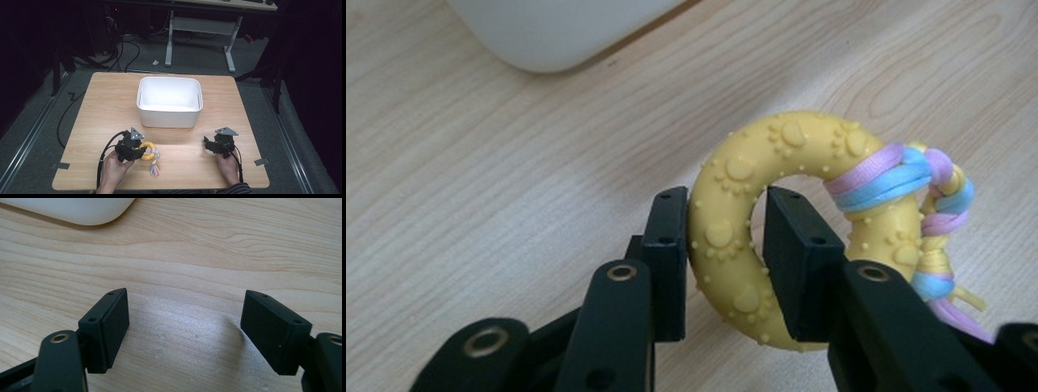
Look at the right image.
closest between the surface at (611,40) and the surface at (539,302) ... the surface at (539,302)
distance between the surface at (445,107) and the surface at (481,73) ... 0.025 m
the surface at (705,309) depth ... 0.149 m
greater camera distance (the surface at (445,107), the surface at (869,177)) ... the surface at (445,107)
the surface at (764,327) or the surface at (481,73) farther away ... the surface at (481,73)
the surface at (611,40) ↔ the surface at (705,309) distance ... 0.136 m
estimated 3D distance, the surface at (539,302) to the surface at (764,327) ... 0.105 m
